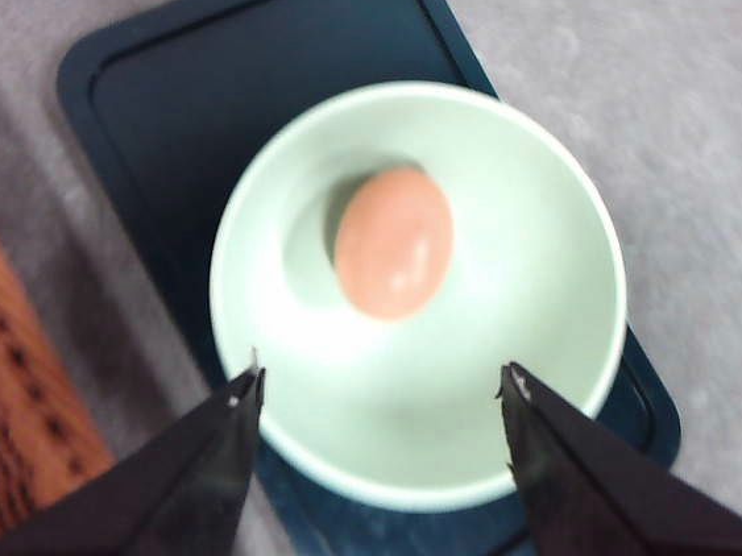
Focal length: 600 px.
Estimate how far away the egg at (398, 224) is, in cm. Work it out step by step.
Actual span: about 5.9 cm
Edge pixels: (376, 316), (413, 168)
Span in pixels = sqrt((413 - 376)^2 + (316 - 168)^2) = 153 px
Distance = focal length * actual span / span in pixels = 600 * 5.9 / 153 = 23.1 cm
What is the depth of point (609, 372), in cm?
20.5
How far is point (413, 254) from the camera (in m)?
0.225
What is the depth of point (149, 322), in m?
0.231
